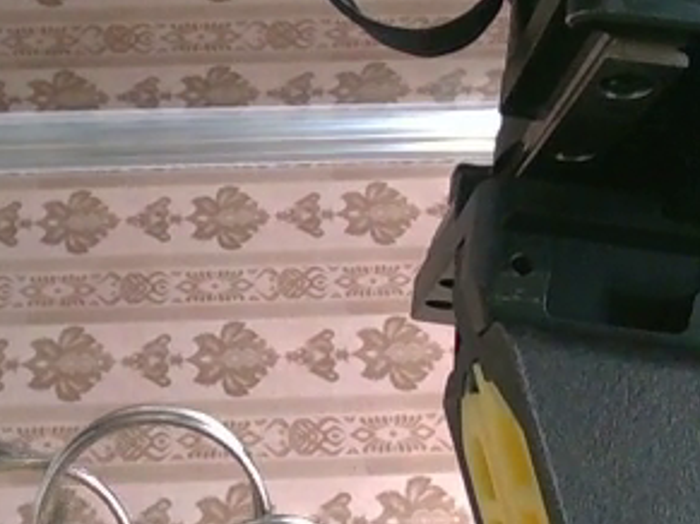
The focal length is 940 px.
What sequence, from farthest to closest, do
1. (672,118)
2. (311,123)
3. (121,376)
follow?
(311,123) > (121,376) > (672,118)

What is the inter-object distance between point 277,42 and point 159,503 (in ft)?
1.288

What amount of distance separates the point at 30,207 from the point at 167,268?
5.63 inches

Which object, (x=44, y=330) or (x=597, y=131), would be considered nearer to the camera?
(x=597, y=131)

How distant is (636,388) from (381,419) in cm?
64.6

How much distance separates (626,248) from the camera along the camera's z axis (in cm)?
13.0

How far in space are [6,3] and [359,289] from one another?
1.230ft

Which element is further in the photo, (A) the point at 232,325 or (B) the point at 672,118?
(A) the point at 232,325

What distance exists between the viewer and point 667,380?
0.387 feet

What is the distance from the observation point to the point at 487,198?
0.427 ft

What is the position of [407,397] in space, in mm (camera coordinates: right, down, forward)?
(45, 110, 767)

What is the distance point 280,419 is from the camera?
74.4cm

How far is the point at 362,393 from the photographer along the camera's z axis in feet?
2.515

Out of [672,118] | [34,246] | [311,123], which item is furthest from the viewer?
[311,123]

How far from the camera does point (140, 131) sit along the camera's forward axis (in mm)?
848

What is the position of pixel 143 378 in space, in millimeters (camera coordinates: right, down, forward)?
(-169, 95, 749)

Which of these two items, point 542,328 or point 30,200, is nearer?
point 542,328

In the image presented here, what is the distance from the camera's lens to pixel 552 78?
11.7 cm

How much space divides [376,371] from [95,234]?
276mm

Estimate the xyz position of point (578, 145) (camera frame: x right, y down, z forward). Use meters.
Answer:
(0.028, -0.015, 0.123)

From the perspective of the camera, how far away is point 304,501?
0.710m

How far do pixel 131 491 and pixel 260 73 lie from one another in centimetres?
37.5

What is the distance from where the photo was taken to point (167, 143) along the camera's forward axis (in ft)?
2.802
